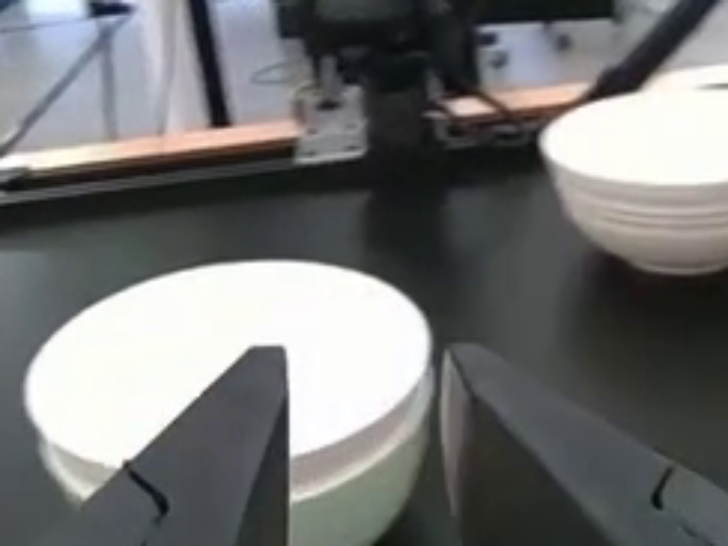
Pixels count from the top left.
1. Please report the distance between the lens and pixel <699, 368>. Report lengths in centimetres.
Around 48.7 centimetres.
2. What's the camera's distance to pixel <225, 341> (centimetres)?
Around 41.5 centimetres.
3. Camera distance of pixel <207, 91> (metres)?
Around 1.807 metres.
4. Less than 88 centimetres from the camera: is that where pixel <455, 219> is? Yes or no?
Yes.
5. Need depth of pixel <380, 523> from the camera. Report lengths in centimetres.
Around 35.0 centimetres.
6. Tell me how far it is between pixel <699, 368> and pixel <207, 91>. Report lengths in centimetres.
Around 145.2 centimetres.
